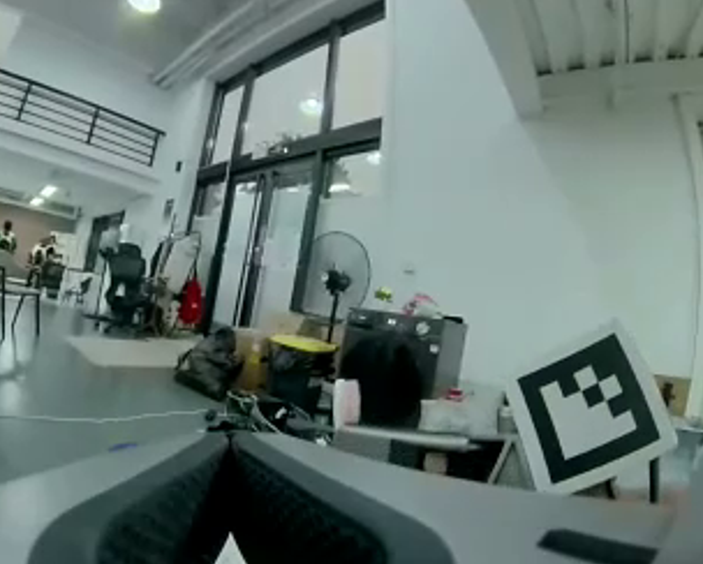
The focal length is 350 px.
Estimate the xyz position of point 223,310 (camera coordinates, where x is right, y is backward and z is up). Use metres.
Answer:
(-1.719, -4.577, -0.415)

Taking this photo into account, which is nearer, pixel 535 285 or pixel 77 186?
pixel 535 285

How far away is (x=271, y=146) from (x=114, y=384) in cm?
354.5

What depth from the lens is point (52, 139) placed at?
12.935 feet

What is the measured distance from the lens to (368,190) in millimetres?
3674

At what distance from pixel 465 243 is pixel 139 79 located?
643.3 cm

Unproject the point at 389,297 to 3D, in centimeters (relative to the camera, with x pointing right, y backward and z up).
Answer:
(24.2, -231.7, -9.5)

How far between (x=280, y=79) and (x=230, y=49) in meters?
1.16

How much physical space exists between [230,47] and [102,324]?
485.0 cm

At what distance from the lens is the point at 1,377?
1.39 m

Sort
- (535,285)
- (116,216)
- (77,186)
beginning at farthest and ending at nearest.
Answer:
(116,216) > (77,186) > (535,285)

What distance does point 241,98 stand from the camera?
16.459ft

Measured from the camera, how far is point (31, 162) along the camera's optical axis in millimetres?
4037

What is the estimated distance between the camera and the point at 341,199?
384.9 centimetres

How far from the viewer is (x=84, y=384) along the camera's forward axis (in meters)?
1.82

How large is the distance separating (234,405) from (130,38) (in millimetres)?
6656

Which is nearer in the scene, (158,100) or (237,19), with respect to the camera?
(237,19)

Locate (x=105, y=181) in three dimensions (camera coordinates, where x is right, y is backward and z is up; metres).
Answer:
(-4.247, -5.000, 1.822)

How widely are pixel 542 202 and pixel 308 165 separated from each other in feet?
8.49

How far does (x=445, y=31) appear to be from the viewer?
302.1 cm

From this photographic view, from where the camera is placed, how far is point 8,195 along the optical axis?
15.009 ft

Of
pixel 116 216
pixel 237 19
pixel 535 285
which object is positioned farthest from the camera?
pixel 116 216

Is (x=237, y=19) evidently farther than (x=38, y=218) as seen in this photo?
No
